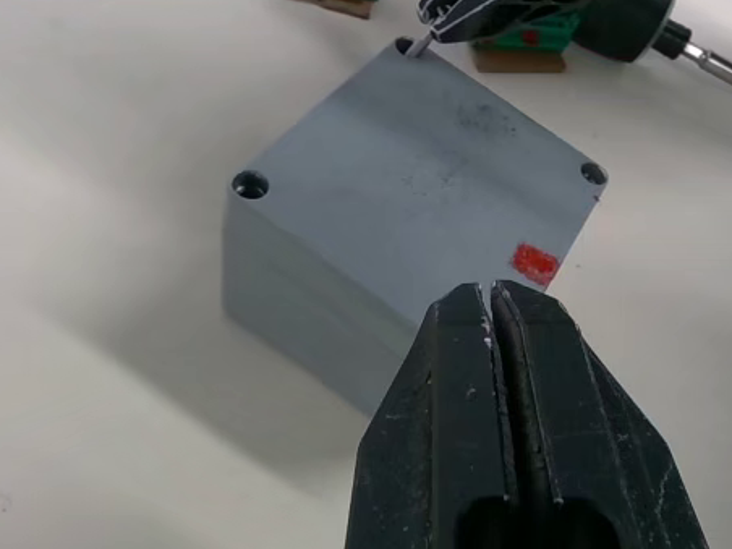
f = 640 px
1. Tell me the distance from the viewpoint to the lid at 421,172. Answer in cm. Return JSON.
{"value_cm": 15.7}
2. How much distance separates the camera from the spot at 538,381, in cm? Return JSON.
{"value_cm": 6.7}
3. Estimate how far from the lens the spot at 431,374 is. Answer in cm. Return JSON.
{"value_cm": 6.9}
